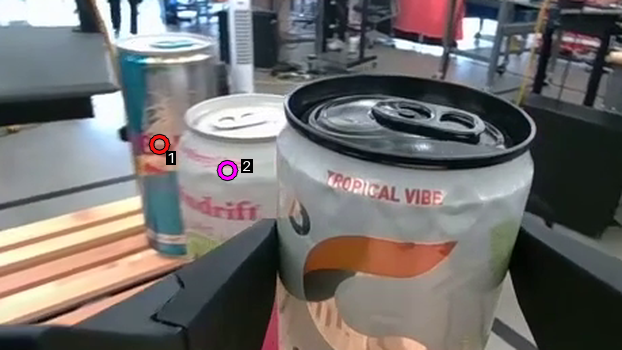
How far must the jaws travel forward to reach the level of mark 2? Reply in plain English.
Roughly 62 mm ahead of the tips.
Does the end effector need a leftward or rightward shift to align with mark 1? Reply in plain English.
Going by the photo, left.
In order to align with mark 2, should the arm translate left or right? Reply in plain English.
I'm going with left.
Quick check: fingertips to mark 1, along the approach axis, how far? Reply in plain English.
Mark 1 is 144 mm ahead.
